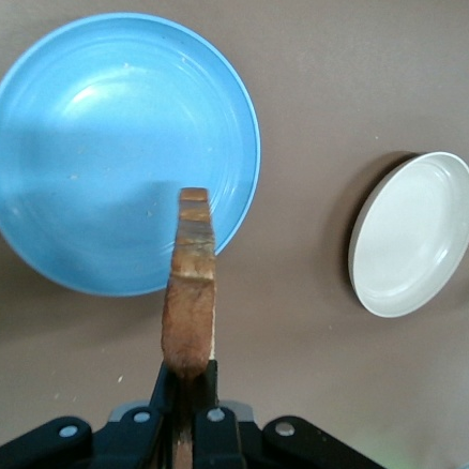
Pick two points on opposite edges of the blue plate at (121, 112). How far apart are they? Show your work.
Real span ≈ 20.3 cm
Edge pixels: (0, 228), (238, 76)
Apparent span = sqrt((238 - 0)^2 + (228 - 76)^2) = 282 px
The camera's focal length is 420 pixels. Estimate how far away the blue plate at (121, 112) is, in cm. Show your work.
Distance from the camera = focal length * real span / apparent span = 420 * 20.3 / 282 = 30.2 cm
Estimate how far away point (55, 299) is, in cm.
32.5
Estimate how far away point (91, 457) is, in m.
0.100
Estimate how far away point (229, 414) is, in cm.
11.9
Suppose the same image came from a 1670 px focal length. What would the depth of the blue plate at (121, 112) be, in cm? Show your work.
Distance from the camera = focal length * real span / apparent span = 1670 * 20.3 / 282 = 120.2 cm
